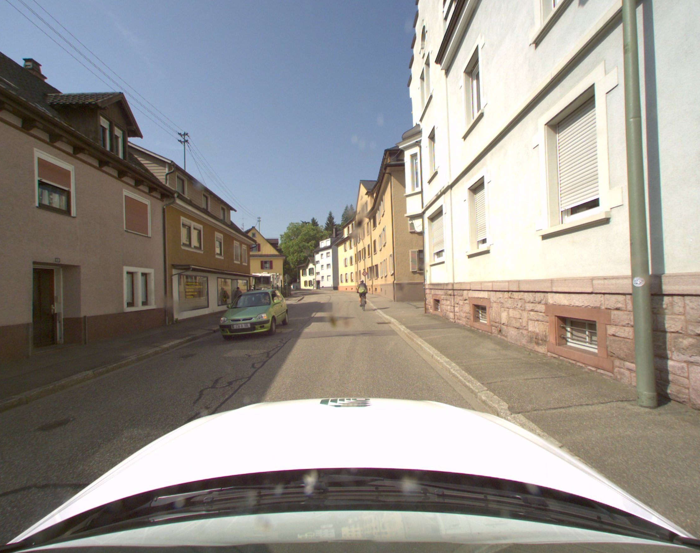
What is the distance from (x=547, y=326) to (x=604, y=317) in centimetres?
123

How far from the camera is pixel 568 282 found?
185 inches

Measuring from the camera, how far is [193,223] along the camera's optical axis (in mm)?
15188

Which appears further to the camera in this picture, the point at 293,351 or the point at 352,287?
the point at 352,287

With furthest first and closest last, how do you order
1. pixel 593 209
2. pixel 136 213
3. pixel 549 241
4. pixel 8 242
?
pixel 136 213, pixel 8 242, pixel 549 241, pixel 593 209

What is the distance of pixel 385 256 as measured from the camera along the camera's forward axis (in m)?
28.3

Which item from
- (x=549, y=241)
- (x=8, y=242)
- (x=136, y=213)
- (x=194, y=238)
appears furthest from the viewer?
(x=194, y=238)

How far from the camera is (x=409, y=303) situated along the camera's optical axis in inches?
809

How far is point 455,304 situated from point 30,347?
36.6 feet

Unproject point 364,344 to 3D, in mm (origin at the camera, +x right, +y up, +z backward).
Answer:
(339, -1687, -7608)

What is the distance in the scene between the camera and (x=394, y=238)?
22409mm

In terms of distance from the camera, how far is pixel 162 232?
12344mm

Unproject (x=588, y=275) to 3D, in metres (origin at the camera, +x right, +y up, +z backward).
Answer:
(3.35, 0.01, -4.41)

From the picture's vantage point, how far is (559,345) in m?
5.06

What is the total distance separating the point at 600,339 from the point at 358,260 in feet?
140

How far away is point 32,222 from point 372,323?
9.97m

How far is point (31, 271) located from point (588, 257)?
36.2ft

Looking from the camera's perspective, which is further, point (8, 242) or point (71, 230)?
point (71, 230)

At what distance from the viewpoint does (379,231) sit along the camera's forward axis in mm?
33004

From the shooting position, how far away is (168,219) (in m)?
12.9

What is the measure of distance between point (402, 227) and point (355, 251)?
28207 mm

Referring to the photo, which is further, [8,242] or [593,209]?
[8,242]

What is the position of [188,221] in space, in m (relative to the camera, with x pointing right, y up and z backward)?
(-7.89, 2.62, -14.62)
